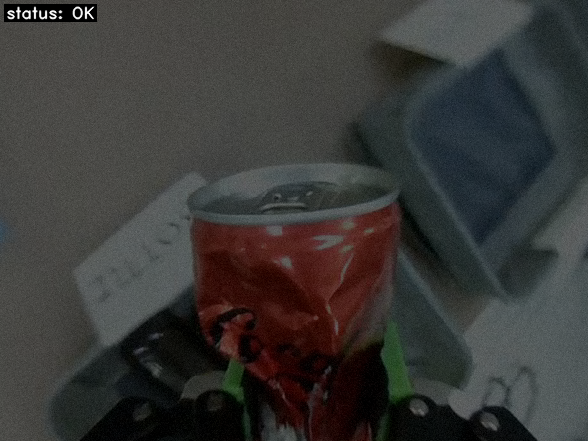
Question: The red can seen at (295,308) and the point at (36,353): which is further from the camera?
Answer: The point at (36,353).

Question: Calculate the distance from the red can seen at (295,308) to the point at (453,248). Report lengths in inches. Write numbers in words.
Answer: Thirteen inches.

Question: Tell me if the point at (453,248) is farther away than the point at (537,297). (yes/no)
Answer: No.

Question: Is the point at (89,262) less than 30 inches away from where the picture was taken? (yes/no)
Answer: Yes.

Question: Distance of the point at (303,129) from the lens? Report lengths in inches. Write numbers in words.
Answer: Seventeen inches.

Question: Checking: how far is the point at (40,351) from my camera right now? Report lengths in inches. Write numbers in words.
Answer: Fourteen inches.

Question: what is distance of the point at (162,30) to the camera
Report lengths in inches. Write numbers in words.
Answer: Sixteen inches.

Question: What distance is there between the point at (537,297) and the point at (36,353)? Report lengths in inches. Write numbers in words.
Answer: Twenty-eight inches.

